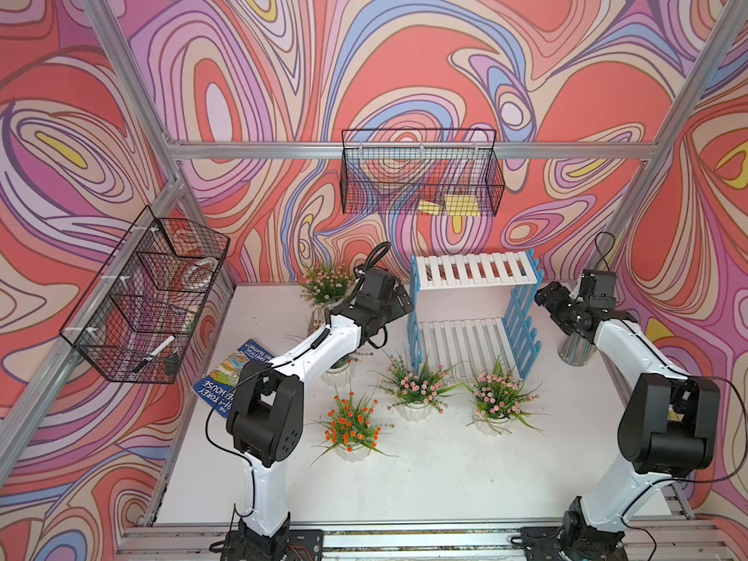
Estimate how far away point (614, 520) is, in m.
0.612
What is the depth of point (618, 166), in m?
0.977
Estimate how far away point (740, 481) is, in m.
0.716
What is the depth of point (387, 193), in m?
1.028
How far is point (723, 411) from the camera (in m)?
0.748
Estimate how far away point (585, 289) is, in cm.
75.8
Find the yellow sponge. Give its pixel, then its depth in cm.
(454, 207), 85.0 cm
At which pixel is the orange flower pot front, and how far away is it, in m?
(348, 432), 0.750 m
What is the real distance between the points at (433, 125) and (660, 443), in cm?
79.9
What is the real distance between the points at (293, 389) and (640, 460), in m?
0.474
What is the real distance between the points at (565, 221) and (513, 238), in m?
0.154
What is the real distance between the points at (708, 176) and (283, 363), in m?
0.940
